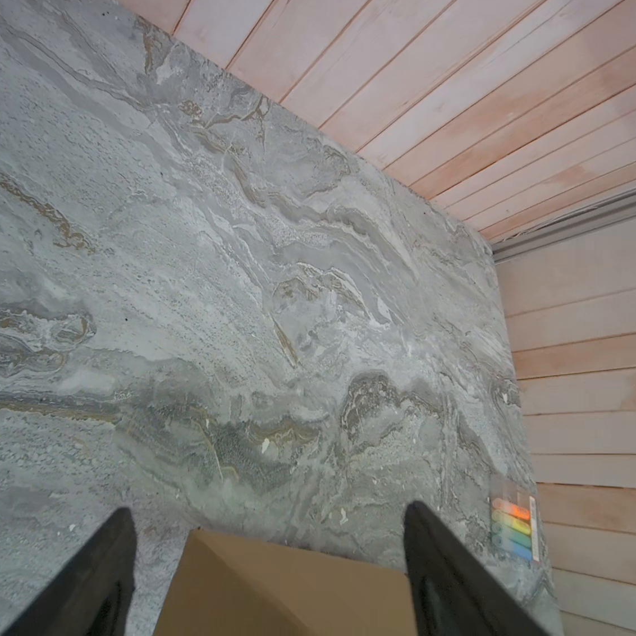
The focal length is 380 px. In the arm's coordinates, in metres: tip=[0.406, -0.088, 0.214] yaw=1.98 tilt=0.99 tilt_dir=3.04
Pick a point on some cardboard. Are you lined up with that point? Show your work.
Cardboard: pixel (248, 585)
Going straight down, the gripper lands at: (76, 486)
Gap right in the image ~ 0.043 m
Gap up in the image ~ -0.032 m
Image right, in the arm's axes = (cos(yaw), sin(yaw)) = (cos(1.98), sin(1.98)) = (-0.398, 0.917)
Image up, in the arm's axes = (-sin(yaw), cos(yaw)) = (-0.917, -0.398)
Move = gap right * image right + gap up * image up = 0.043 * (-0.398, 0.917) + (-0.032) * (-0.917, -0.398) = (0.012, 0.052) m
New position = tip + move = (0.406, -0.088) + (0.012, 0.052) = (0.418, -0.036) m
Distance to move = sqrt(0.012**2 + 0.052**2) = 0.053 m
Lined up (within 0.02 m)? 0.053 >= 0.02, so no
